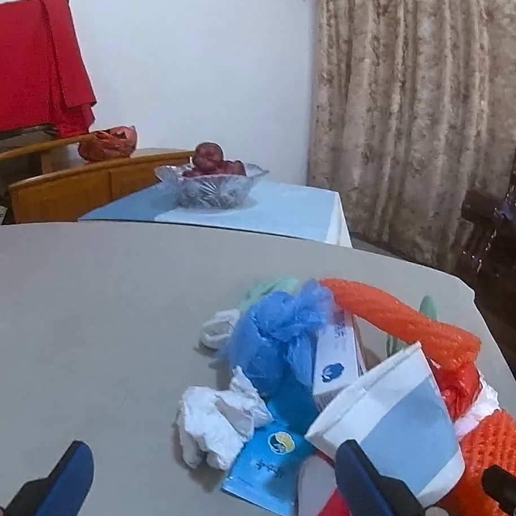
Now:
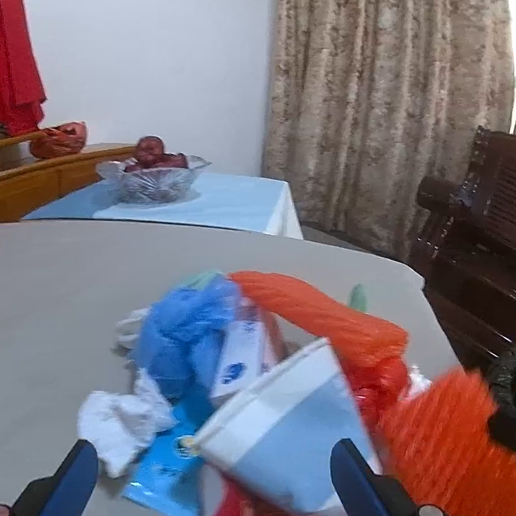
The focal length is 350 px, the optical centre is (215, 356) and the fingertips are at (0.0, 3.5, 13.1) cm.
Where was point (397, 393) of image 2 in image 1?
[472, 396]
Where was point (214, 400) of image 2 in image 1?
[317, 396]
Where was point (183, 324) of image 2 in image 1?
[283, 325]
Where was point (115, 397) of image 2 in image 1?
[216, 392]
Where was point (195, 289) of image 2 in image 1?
[289, 293]
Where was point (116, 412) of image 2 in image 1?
[217, 407]
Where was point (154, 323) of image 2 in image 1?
[253, 323]
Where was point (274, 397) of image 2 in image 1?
[381, 393]
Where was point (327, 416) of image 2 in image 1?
[422, 413]
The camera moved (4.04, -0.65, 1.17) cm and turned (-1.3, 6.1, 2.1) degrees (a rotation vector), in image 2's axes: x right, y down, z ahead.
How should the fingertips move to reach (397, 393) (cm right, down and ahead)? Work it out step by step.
In image 1: (472, 396)
Lens distortion: too large to triangulate
Estimated depth ≈ 19.6 cm
Right of the camera ≈ 11.3 cm
Down from the camera ≈ 2.3 cm
From the fingertips = (right, down, depth) - fingertips = (11.3, 2.3, 19.6) - (0.0, 3.5, 13.1) = (11.3, -1.2, 6.5) cm
Is that point where the fingertips would close? no
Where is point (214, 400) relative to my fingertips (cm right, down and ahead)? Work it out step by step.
In image 1: (317, 396)
Lens distortion: small
With the camera's turn undone = (317, 396) rotated by (1.3, -6.1, -2.1) degrees = (279, 384)
Parallax in x = 279 - 214 = 65 px
Pixels from centre = 279 - 215 = 64 px
Depth = (focal length · move right - pixels from centre · move ahead) / parallax = (350 · 4.04 - 64 · 1.17) / 65 = (1414 - 74.88) / 65 = 1339.12 / 65 = 20.6 cm
Right of the camera = (x - centre x) · depth / focal length = (214 - 215) · 20.6 / 350 = -0.1 cm
Down from the camera = (y - centre y) · depth / focal length = (400 - 356) · 20.6 / 350 = 2.6 cm
From the fingertips = (right, down, depth) - fingertips = (-0.1, 2.6, 20.6) - (0.0, 3.5, 13.1) = (-0.1, -0.9, 7.5) cm
Is that point where the fingertips would close? no
